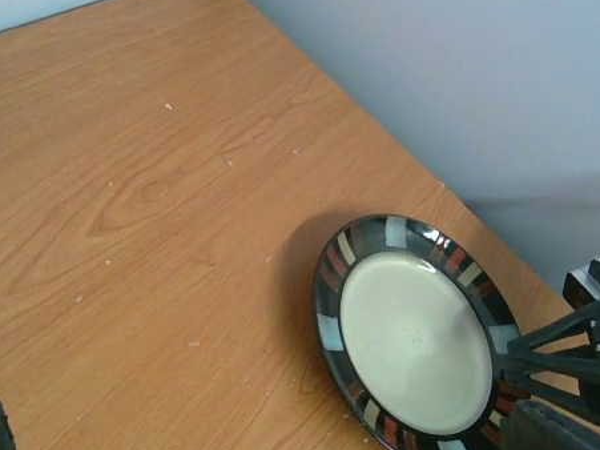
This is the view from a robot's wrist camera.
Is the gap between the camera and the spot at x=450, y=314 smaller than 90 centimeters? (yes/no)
yes

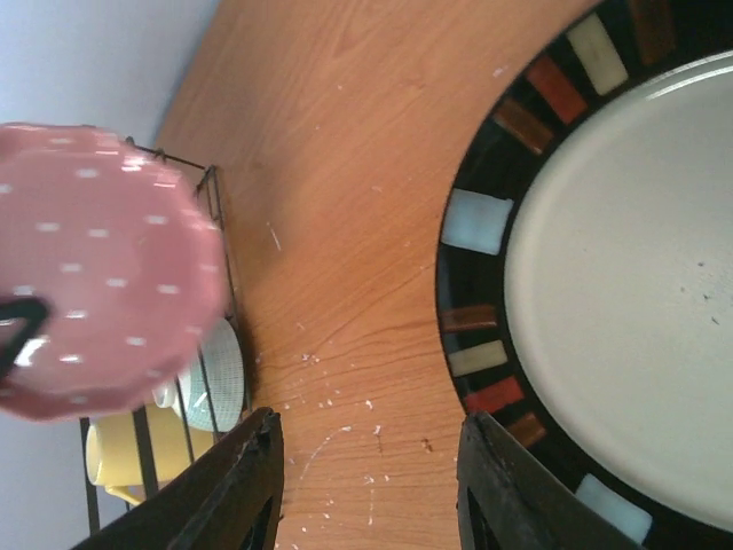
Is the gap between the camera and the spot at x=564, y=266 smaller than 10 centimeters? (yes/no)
no

